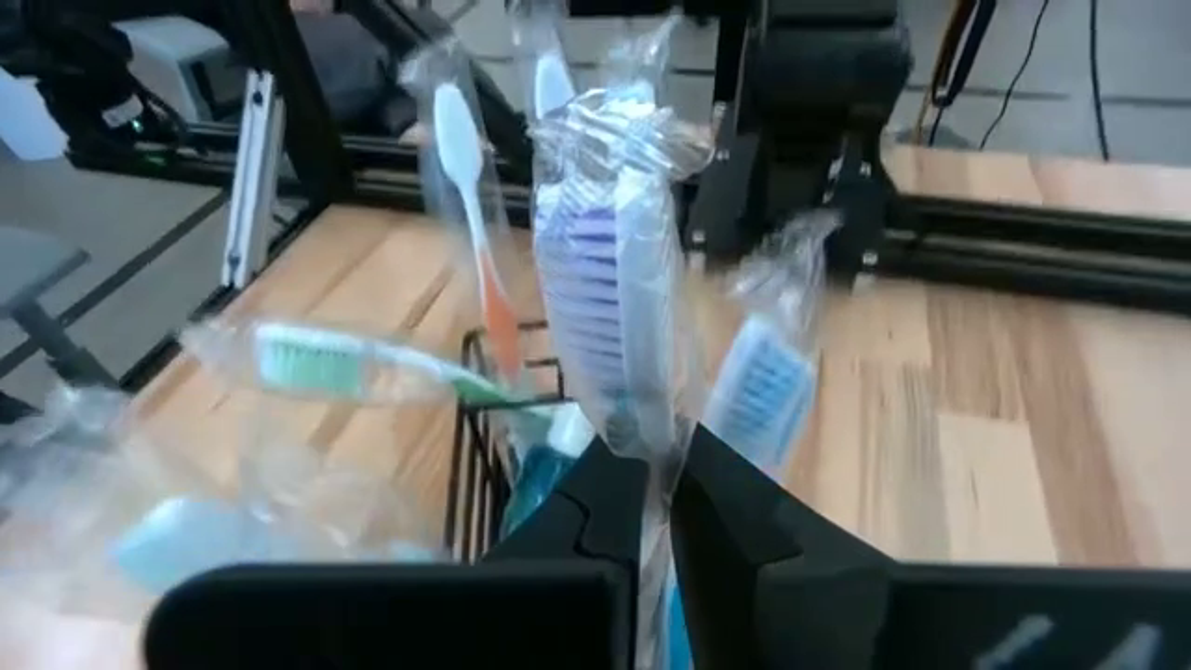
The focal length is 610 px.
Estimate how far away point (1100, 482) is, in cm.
28.5
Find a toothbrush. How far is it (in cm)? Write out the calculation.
Location: (456, 136)
Endpoints: (445, 83), (506, 381)
Span in the image = √((506 − 445)² + (381 − 83)²) = 304 px
Actual span ≈ 10.4 cm
Depth = focal length × actual span / span in the image = 610 × 10.4 / 304 = 20.9 cm
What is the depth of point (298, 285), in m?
0.426
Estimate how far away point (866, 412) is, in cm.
32.2
